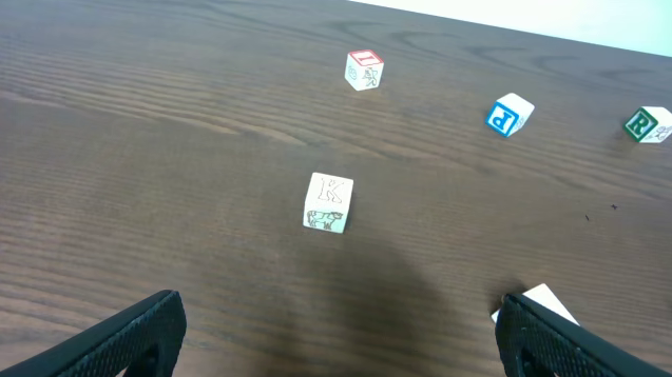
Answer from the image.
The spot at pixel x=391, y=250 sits 9.9in from the camera.
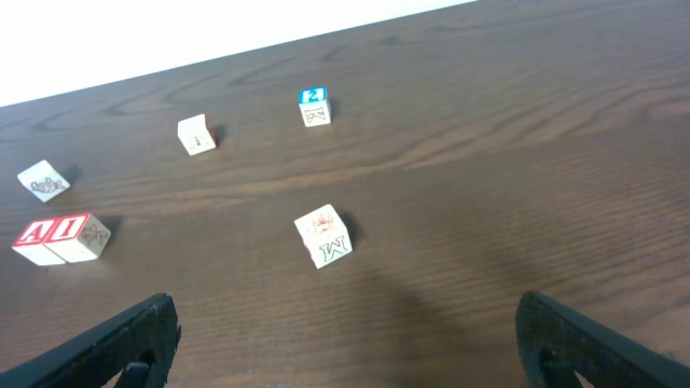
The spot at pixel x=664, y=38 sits 15.5in from the camera.
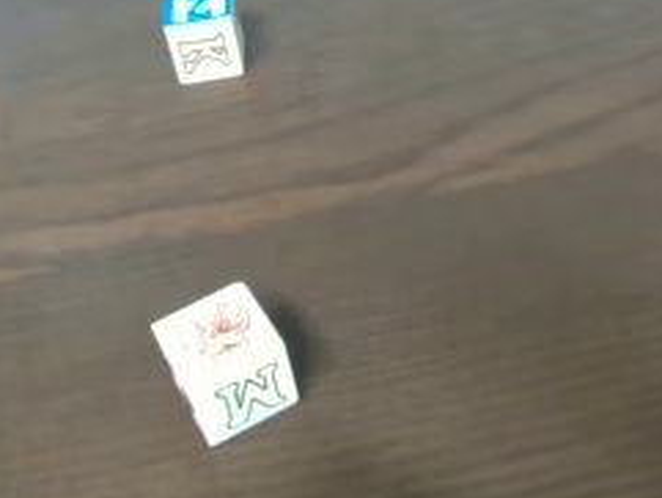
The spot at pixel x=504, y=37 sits 15.0in from the camera.
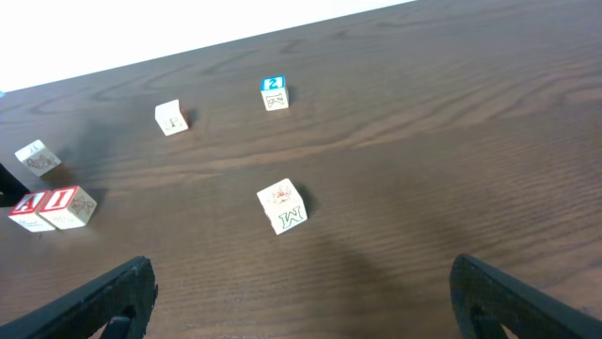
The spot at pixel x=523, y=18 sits 17.5in from the camera.
